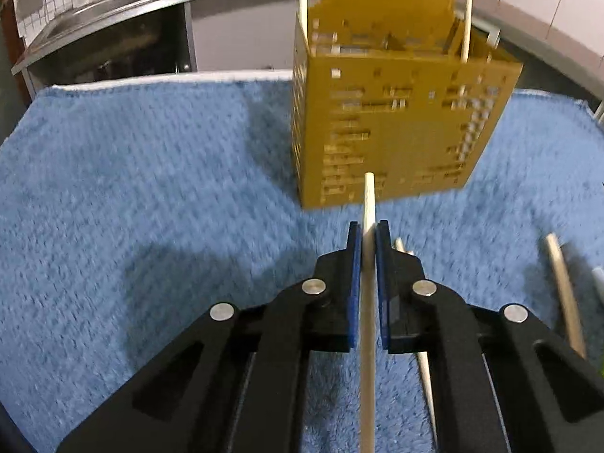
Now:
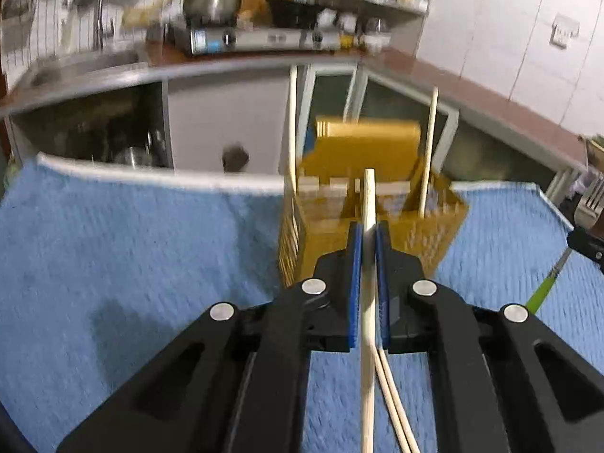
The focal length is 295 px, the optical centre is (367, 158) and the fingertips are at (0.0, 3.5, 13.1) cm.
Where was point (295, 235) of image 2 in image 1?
[302, 80]
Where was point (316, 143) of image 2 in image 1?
out of view
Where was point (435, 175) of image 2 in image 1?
[477, 38]
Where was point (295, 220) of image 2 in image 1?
[301, 65]
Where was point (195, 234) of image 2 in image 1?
[200, 124]
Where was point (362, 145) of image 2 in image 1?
out of view
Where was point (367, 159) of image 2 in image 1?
[395, 15]
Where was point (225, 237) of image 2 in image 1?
[234, 125]
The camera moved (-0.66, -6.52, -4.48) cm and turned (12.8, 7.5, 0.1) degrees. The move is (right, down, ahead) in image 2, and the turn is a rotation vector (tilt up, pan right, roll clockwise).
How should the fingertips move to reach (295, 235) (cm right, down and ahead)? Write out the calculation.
Match in image 1: (302, 80)
Lens distortion: small
With the camera's turn undone = (302, 80) rotated by (-12.8, -7.5, -0.1) degrees = (263, 146)
Parallax in y = 146 - 235 = -89 px
Pixels from centre = 146 - 158 = -12 px
Depth = (focal length * move down - pixels from centre * move ahead) / parallax = (295 * (-6.52) - (-12) * (-4.48)) / (-89) = (-1923.4 - 53.76) / (-89) = -1977.16 / (-89) = 22.2 cm
Right of the camera ~ -5.7 cm
Down from the camera ~ 6.0 cm
From the fingertips = (right, down, depth) - fingertips = (-5.7, 6.0, 22.2) - (0.0, 3.5, 13.1) = (-5.7, 2.5, 9.1) cm
Between the fingers? no
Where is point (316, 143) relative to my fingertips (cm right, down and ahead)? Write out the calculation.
Match in image 1: out of view, so can't triangulate
Depth by eye ~ 23.9 cm
Right of the camera = (x - centre x) * depth / focal length = (316 - 367) * 23.9 / 295 = -4.1 cm
Down from the camera = (y - centre y) * depth / focal length = (143 - 158) * 23.9 / 295 = -1.2 cm
From the fingertips = (right, down, depth) - fingertips = (-4.1, -1.2, 23.9) - (0.0, 3.5, 13.1) = (-4.1, -4.7, 10.8) cm
Between the fingers? no
